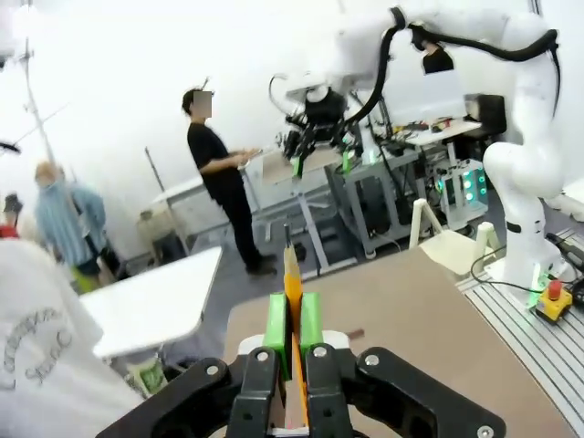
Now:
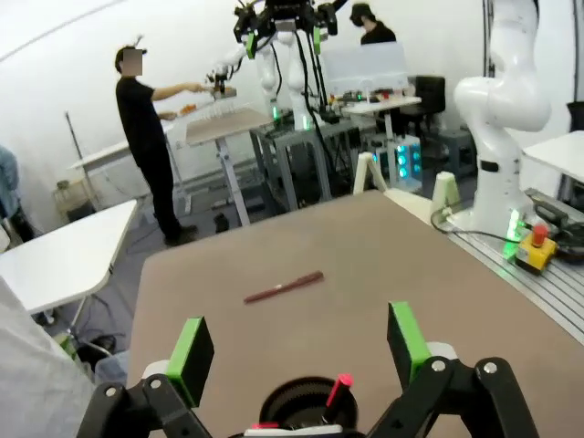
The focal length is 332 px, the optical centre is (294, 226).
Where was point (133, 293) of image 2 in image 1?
[217, 318]
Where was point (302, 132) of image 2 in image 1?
[369, 167]
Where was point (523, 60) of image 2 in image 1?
[541, 130]
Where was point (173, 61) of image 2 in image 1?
[244, 96]
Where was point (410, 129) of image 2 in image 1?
[476, 147]
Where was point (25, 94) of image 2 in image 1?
[102, 132]
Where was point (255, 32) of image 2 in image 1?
[299, 154]
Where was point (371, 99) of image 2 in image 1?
[433, 129]
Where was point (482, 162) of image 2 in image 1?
[507, 223]
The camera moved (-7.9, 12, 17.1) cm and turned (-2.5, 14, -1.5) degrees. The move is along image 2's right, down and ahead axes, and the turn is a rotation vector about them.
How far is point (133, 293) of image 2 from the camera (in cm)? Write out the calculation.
Same point in image 1: (217, 318)
Lens distortion: too large to triangulate
Estimated depth ≈ 223.7 cm
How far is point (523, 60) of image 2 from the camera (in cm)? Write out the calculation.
Same point in image 1: (541, 130)
Lens distortion: too large to triangulate
Estimated depth ≈ 52.5 cm
